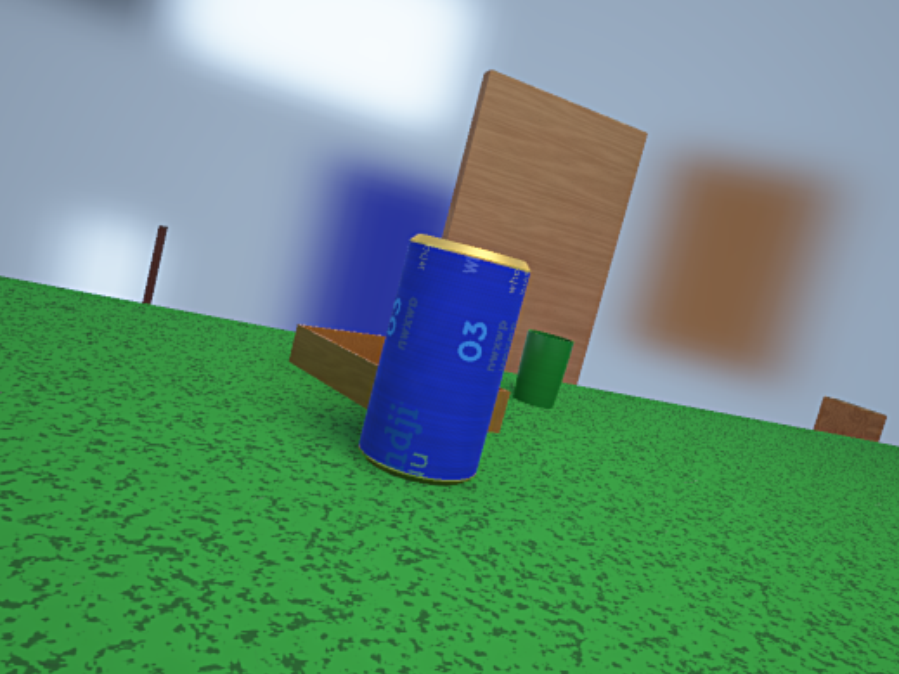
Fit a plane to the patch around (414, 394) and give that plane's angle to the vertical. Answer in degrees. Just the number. 0
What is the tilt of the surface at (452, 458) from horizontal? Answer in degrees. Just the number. 90
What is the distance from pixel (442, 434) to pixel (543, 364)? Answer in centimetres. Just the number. 29.2
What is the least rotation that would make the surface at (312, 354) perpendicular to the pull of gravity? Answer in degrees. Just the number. 90
